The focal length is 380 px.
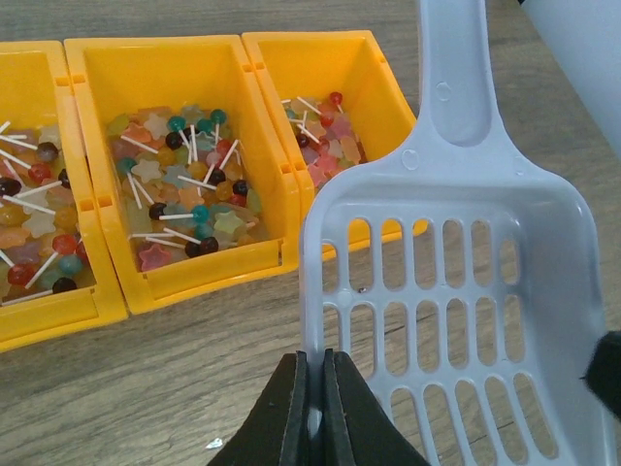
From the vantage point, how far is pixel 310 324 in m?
0.086

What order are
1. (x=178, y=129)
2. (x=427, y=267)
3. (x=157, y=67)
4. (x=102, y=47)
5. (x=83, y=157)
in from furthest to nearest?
(x=427, y=267), (x=178, y=129), (x=157, y=67), (x=102, y=47), (x=83, y=157)

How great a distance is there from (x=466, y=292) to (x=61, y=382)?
0.255m

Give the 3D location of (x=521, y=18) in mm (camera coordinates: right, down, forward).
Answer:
(311, -326, 564)

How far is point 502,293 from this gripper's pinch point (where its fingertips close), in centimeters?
6.6

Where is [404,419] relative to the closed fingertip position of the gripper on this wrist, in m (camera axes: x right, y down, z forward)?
(0.070, 0.109, 0.201)

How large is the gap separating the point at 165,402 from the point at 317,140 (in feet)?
0.799

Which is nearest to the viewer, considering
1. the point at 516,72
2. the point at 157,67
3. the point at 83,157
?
the point at 83,157

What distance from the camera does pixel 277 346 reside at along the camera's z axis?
290 millimetres

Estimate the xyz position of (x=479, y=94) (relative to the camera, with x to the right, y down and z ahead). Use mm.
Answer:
(45, -38, 102)

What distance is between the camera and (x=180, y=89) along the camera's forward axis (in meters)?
0.309

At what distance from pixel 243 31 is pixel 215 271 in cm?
28.0

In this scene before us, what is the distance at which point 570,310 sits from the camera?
0.110 m

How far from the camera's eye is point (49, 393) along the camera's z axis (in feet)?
0.785

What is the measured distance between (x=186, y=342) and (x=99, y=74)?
200 mm

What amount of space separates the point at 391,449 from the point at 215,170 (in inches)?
11.17

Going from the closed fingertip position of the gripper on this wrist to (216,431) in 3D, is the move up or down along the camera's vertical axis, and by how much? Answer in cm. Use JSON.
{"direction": "down", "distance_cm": 9.8}

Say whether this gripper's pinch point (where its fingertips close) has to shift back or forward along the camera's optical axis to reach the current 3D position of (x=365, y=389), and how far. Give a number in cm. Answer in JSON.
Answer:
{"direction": "back", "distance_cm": 2.5}

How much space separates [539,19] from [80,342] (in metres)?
0.764

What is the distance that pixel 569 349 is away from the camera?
0.362 ft

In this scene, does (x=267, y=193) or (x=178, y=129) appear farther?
(x=178, y=129)

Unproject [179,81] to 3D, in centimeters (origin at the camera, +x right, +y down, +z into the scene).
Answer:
(-10.7, -12.3, 30.0)

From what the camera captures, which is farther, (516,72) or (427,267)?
(516,72)

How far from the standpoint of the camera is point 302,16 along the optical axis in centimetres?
43.3

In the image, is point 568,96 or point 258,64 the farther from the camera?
point 568,96

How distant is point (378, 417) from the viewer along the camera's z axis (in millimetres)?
61

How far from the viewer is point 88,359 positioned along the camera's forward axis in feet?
0.827
